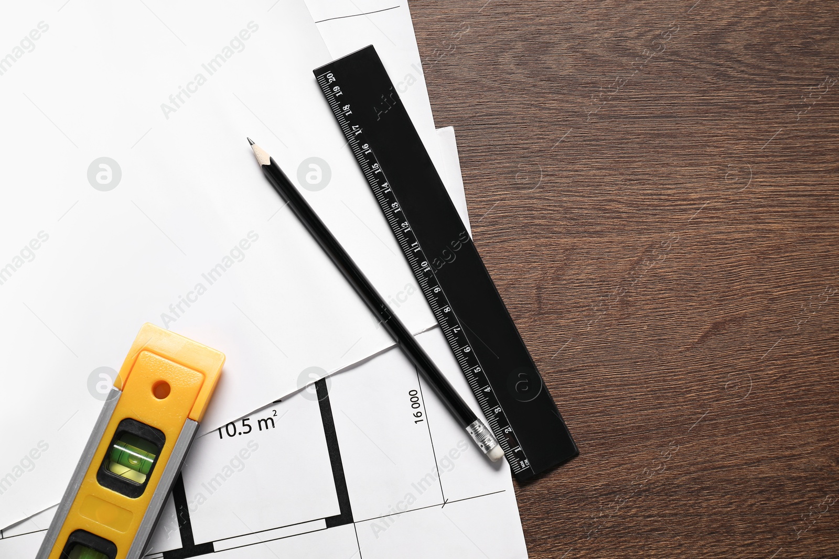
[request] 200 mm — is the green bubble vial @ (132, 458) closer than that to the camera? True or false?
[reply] False.
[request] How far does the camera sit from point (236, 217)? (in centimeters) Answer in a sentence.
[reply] The distance from the camera to point (236, 217) is 27.6 cm.
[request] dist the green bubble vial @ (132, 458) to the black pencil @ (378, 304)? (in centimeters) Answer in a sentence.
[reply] The 3D distance between the green bubble vial @ (132, 458) and the black pencil @ (378, 304) comes to 12.2 cm.
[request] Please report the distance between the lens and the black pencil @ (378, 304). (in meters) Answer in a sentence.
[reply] From where the picture was taken, the black pencil @ (378, 304) is about 0.274 m away.
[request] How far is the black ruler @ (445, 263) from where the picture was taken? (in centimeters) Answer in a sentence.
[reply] The black ruler @ (445, 263) has a depth from the camera of 28.1 cm.
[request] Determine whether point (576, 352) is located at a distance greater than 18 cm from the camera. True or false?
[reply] True.
